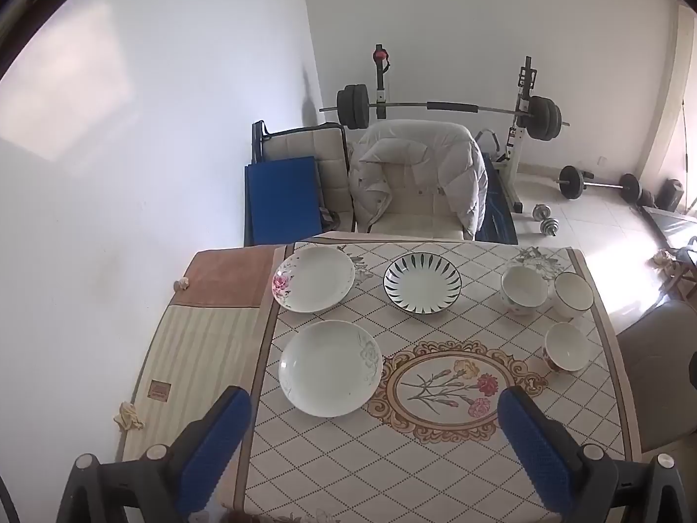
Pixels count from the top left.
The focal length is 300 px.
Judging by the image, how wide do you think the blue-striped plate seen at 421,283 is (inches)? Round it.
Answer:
Approximately 7 in.
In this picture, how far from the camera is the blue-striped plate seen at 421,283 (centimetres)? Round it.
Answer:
Somewhere near 69 cm.
